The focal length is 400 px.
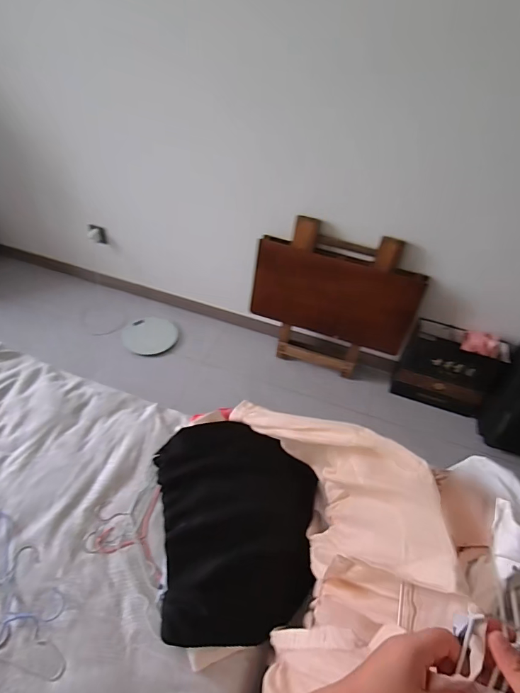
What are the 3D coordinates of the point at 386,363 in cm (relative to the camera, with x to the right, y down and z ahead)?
(59.2, 8.4, 188.9)

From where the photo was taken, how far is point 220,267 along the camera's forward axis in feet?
8.114

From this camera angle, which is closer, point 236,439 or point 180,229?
point 236,439

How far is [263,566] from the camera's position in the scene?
2.934ft

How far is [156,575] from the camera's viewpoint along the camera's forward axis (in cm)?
81.9

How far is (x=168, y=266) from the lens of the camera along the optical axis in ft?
7.723

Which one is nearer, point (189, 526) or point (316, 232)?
point (189, 526)

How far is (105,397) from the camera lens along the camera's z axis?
114.4cm

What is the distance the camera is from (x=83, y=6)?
1905 millimetres

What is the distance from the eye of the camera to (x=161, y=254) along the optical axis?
230.9 cm

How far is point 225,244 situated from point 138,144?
0.668 meters

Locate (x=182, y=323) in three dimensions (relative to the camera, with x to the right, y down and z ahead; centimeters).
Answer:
(-40.8, -11.4, 214.3)

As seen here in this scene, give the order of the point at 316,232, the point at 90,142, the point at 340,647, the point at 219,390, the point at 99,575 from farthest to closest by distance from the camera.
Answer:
the point at 90,142, the point at 219,390, the point at 316,232, the point at 99,575, the point at 340,647

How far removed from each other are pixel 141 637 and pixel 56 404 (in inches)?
25.09

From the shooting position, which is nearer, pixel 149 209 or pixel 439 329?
pixel 439 329

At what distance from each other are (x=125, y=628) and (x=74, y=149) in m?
2.065

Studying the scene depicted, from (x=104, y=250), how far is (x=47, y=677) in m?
1.874

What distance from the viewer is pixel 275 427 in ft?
2.815

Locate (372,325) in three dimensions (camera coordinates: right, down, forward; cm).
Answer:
(50.2, -8.6, 180.9)

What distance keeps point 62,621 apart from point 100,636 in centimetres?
8.5

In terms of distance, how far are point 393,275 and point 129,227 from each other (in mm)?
1372

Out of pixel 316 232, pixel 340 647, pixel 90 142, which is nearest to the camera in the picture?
pixel 340 647

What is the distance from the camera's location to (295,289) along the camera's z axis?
1.805 metres
